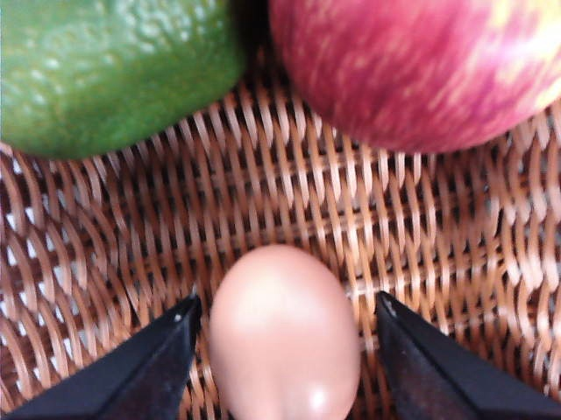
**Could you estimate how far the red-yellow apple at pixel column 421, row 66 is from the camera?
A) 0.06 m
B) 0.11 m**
A)

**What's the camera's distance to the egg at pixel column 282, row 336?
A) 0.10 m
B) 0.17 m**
A)

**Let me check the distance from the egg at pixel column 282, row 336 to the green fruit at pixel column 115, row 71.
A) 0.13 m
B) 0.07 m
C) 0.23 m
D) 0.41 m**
B)

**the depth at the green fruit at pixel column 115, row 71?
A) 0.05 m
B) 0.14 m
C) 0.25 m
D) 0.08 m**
D)

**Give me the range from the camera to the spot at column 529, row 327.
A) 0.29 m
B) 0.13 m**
B)

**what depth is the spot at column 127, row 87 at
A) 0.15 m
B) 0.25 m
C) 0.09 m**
C)

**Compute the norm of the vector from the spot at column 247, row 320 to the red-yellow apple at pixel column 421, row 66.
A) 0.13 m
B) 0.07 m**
B)

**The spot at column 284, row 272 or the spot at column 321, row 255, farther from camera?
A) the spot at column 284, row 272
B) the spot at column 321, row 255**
B)

